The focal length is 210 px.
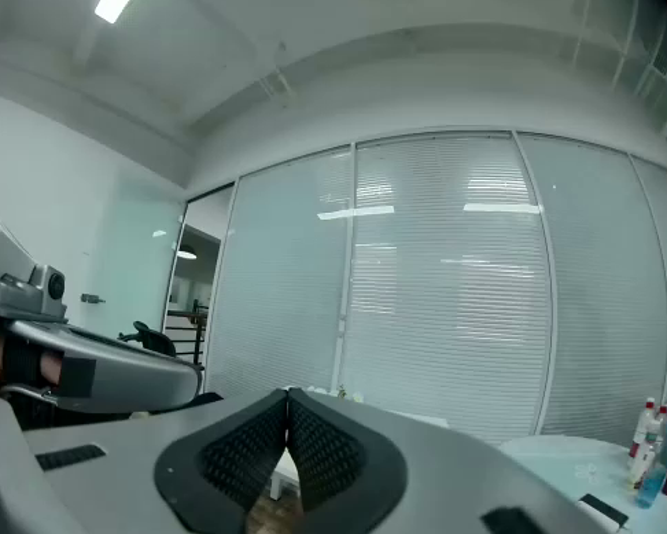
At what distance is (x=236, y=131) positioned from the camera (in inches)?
81.99

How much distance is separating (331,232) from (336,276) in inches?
11.46

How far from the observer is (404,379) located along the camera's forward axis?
972 mm

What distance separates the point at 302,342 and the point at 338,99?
6.681 ft

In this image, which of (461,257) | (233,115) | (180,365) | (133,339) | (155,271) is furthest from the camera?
(233,115)

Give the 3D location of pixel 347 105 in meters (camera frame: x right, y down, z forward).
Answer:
(0.172, -1.387, 1.593)

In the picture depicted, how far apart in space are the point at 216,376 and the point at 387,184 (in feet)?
6.10

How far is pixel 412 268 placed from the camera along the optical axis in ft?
3.67

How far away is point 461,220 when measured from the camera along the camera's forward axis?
42.68 inches

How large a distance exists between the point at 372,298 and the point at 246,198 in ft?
4.48

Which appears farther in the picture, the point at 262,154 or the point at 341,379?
the point at 262,154

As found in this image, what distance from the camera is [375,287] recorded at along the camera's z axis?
45.49 inches

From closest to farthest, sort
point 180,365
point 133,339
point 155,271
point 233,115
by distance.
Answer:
1. point 180,365
2. point 133,339
3. point 155,271
4. point 233,115

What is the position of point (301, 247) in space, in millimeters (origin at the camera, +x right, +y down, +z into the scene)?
(-211, -130, 1371)

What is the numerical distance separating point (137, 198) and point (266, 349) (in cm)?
212.0

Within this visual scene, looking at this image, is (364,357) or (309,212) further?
(309,212)

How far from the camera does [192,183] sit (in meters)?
2.14

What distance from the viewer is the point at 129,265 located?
1499 mm

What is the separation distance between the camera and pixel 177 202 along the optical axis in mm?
2039

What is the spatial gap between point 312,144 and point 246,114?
4.348 feet

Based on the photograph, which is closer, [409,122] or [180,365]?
[180,365]

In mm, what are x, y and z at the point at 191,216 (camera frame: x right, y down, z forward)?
(-1741, -683, 2204)

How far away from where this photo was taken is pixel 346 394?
1.04m
